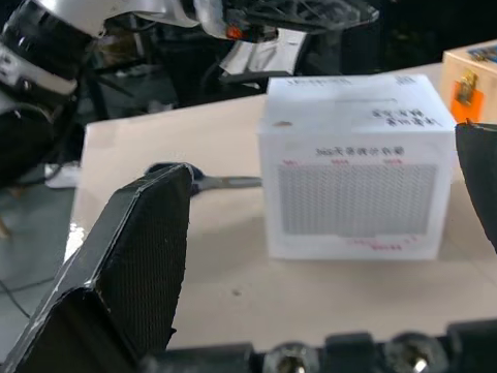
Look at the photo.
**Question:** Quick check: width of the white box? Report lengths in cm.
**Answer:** 15.8 centimeters

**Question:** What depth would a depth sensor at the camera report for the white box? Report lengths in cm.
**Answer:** 33.4 centimeters

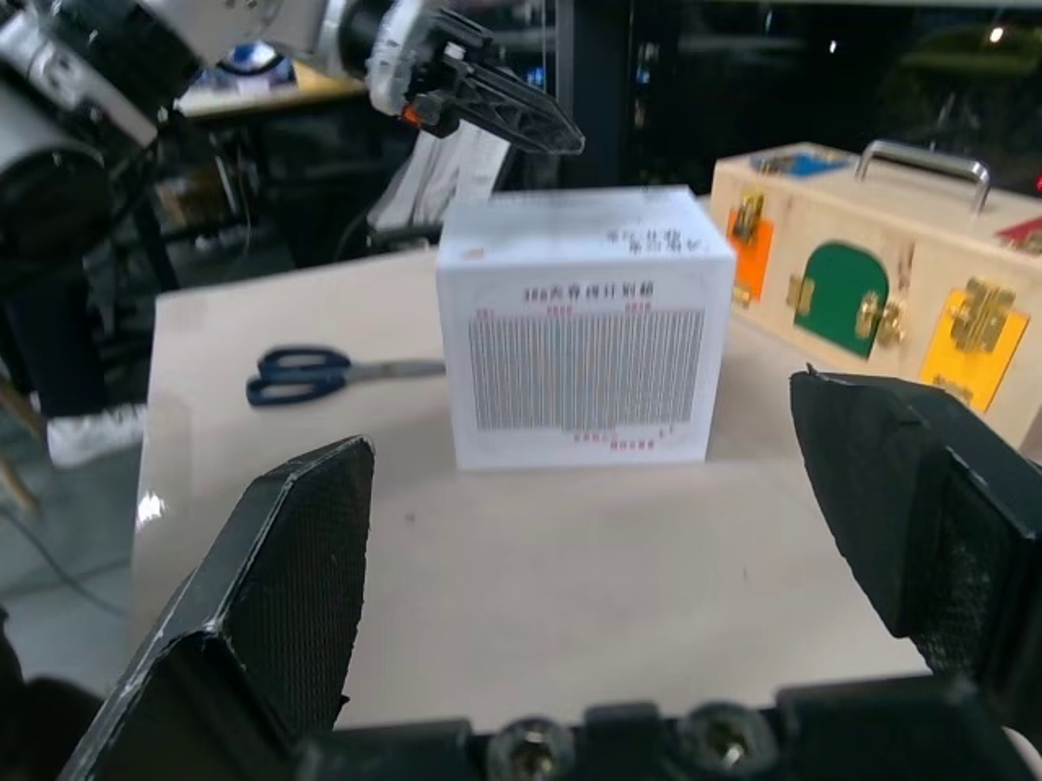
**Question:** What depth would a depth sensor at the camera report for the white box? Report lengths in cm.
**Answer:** 35.5 centimeters

